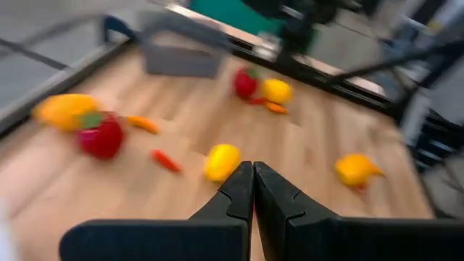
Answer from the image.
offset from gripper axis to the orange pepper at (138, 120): 17.4 centimeters left, 6.3 centimeters down
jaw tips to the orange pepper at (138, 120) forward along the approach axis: 28.6 centimeters
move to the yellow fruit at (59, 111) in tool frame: 25.7 centimeters left, 2.9 centimeters down, 22.2 centimeters forward
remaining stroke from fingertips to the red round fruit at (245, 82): 41.8 centimeters
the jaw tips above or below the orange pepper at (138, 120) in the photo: below
